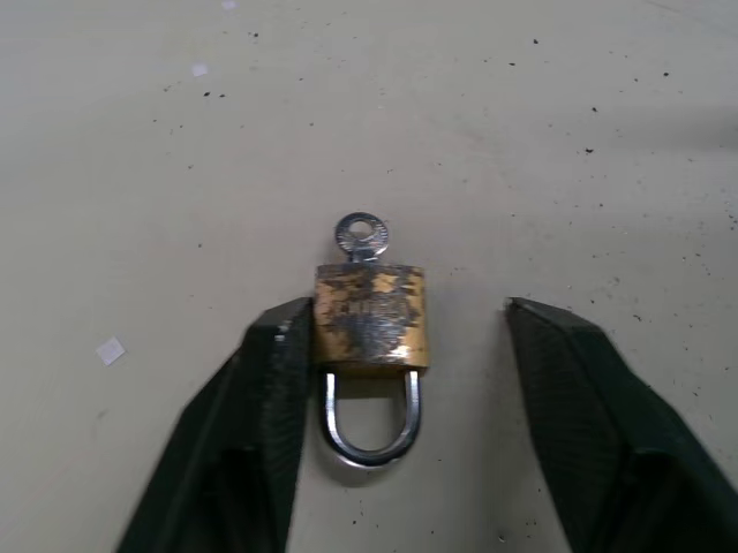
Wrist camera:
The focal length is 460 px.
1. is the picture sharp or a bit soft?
a bit soft and grainy
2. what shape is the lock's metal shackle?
a rounded u shape
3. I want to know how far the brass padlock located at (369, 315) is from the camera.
about 0.092 meters
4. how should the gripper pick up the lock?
close the jaws gently on the sides of its body, keeping clear of the key sticking out.
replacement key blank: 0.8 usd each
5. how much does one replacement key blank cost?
one replacement key blank costs 0.8 usd.
